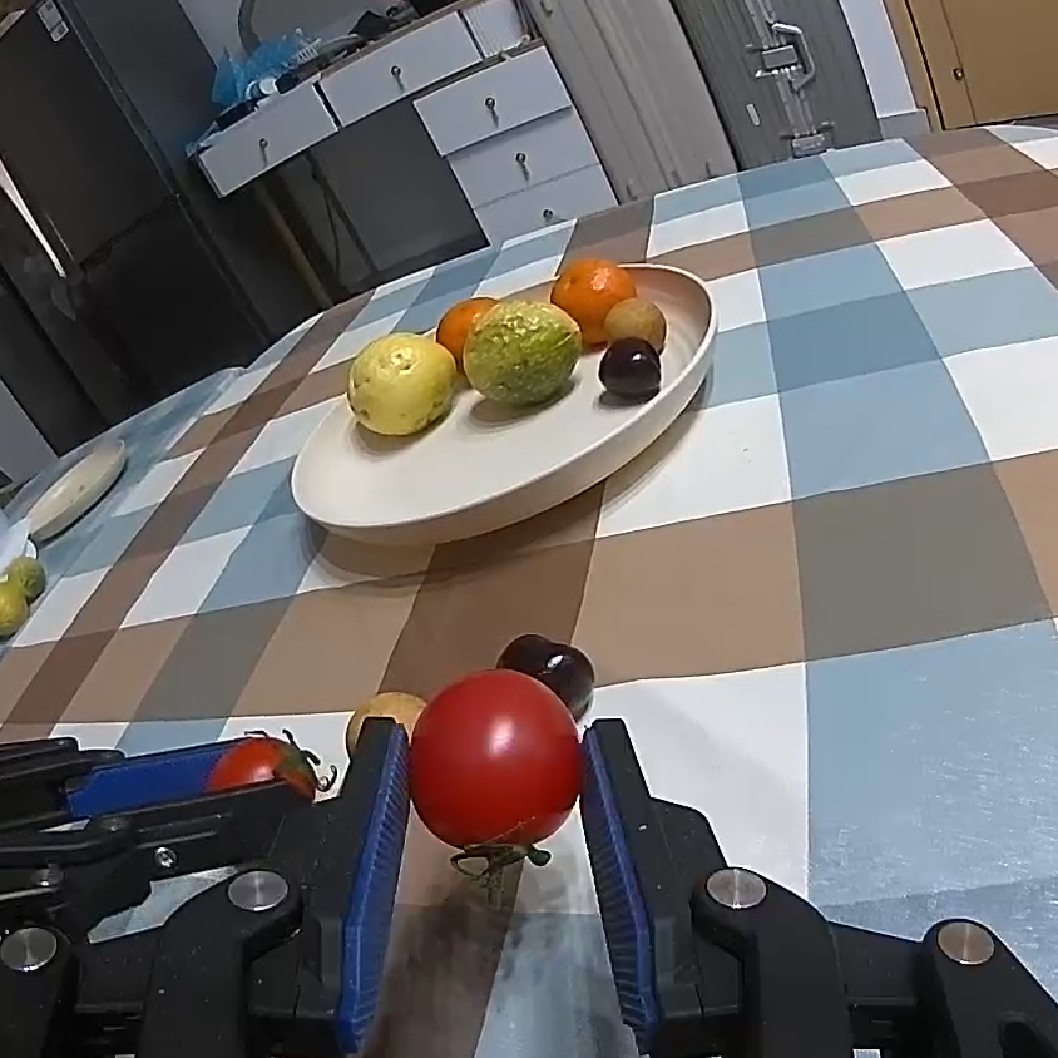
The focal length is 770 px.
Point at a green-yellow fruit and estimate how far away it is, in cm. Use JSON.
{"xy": [403, 377], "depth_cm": 34.0}
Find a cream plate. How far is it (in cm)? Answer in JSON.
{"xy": [375, 474], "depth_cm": 35.3}
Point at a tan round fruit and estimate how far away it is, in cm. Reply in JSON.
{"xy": [632, 321], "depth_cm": 31.0}
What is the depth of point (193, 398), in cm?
107.6
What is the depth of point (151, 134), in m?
1.73
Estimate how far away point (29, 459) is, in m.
2.89
